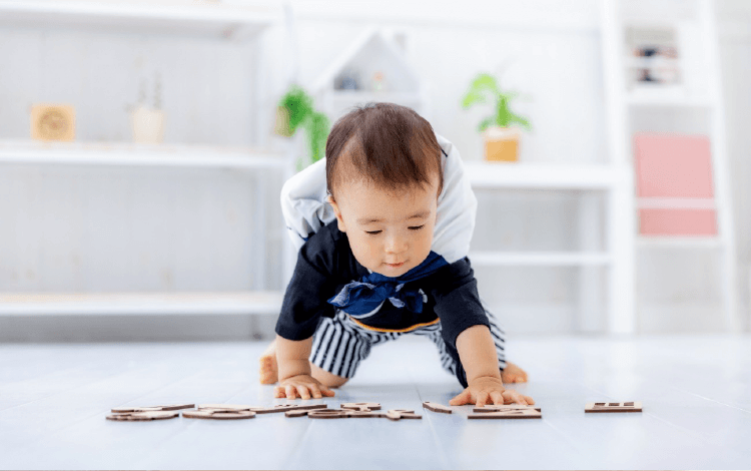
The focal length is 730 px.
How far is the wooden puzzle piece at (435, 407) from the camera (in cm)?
88.0
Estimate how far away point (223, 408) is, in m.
0.85
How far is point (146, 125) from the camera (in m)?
2.20
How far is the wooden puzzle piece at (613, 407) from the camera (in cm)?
87.4
